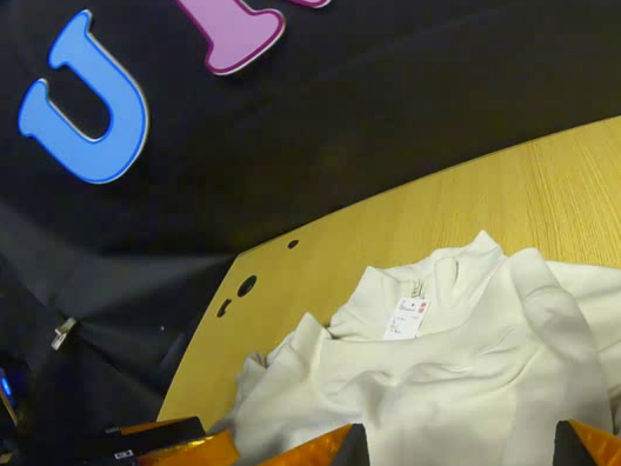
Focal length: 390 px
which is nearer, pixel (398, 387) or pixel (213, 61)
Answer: Pixel (398, 387).
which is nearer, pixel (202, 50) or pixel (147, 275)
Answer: Pixel (202, 50).
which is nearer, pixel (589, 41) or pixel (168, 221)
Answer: Pixel (589, 41).
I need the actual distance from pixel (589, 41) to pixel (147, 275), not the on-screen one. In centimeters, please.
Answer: About 96.4 cm.
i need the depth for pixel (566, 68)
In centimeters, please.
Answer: About 35.5 cm.
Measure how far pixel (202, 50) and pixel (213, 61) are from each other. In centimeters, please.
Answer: About 2.4 cm.
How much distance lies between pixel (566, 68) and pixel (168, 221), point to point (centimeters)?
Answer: About 70.5 cm.
